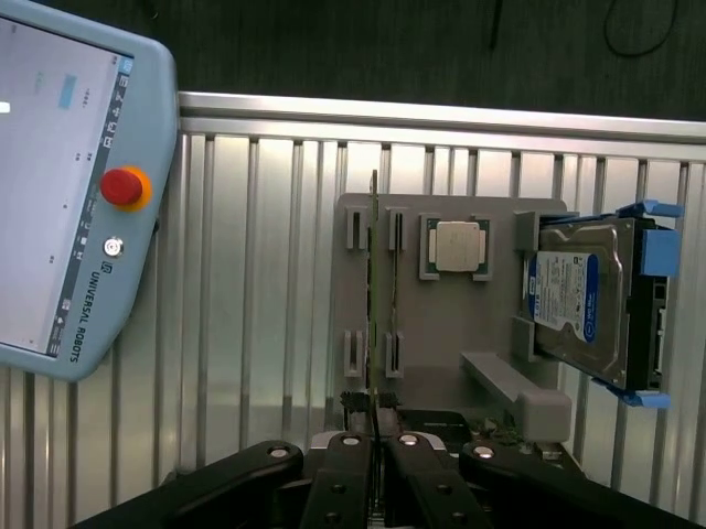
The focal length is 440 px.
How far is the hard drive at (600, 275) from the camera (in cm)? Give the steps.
True size ~ 10.3 cm
Opposite edges: (586, 372), (609, 216)
Size in pixels = sqrt((609 - 586)**2 + (372 - 216)**2) = 158 px
Distance from the camera = focal length * true size / size in pixels = 440 * 10.3 / 158 = 28.7 cm
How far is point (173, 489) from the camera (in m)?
0.083
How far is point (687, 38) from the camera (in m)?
1.255
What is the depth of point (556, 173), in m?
0.401
